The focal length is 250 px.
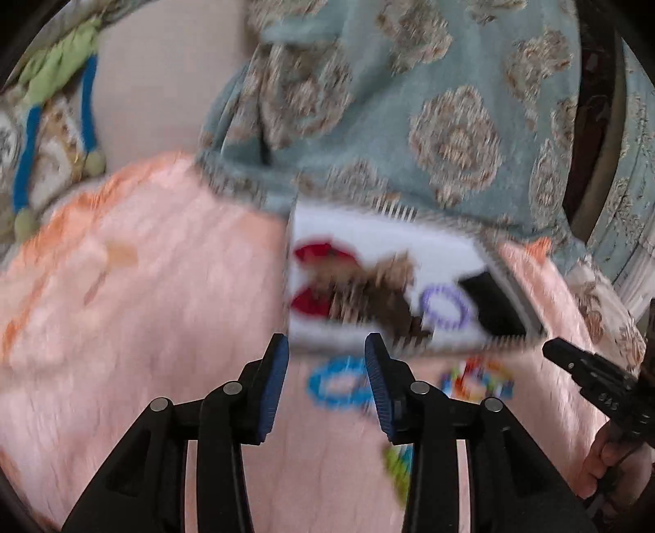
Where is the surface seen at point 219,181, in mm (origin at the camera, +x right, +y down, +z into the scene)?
(-174, -149, 356)

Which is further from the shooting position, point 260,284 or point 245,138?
point 245,138

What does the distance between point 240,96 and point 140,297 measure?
1.167 feet

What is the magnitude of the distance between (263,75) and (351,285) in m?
0.366

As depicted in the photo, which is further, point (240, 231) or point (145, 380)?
point (240, 231)

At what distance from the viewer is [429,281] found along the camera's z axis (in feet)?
0.973

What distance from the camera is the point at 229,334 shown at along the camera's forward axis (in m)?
0.190

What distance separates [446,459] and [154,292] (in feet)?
0.710

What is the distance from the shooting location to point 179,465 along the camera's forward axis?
47 mm

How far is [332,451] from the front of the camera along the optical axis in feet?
0.459

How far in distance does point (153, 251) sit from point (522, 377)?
459mm

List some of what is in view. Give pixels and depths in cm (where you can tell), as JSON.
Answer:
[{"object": "pale blue patterned cushion", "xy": [409, 103], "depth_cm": 36.2}, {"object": "white box", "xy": [369, 230], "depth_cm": 34.7}, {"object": "blue ring", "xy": [340, 383]}, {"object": "multicoloured bracelet", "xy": [477, 379]}, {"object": "pink fluffy blanket", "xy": [143, 308], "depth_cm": 15.4}]

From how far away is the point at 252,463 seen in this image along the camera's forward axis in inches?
4.78

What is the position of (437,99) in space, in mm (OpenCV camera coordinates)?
(208, -334, 357)

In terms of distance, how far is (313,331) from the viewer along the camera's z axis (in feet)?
0.695

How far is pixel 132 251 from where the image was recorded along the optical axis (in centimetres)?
23.6

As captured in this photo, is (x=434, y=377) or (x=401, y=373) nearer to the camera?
(x=401, y=373)

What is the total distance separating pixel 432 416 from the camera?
2.36 inches
